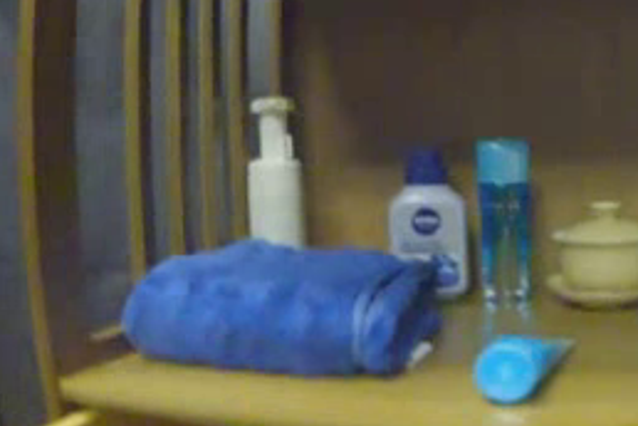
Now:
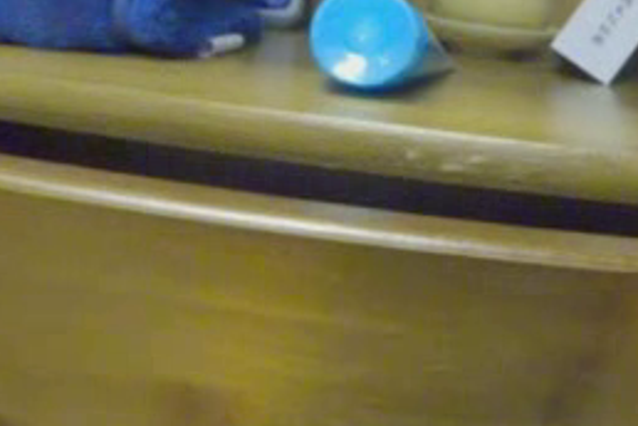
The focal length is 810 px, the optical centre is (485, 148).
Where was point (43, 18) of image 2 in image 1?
[305, 362]
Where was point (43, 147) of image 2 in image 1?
out of view
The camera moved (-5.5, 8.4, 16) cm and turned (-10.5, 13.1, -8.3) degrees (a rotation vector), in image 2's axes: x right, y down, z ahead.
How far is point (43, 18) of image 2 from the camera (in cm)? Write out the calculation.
In image 1: (305, 362)
Lens distortion: too large to triangulate
Depth ≈ 24.4 cm
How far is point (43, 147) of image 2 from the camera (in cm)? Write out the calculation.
In image 1: out of view, so can't triangulate
Depth ≈ 19.5 cm
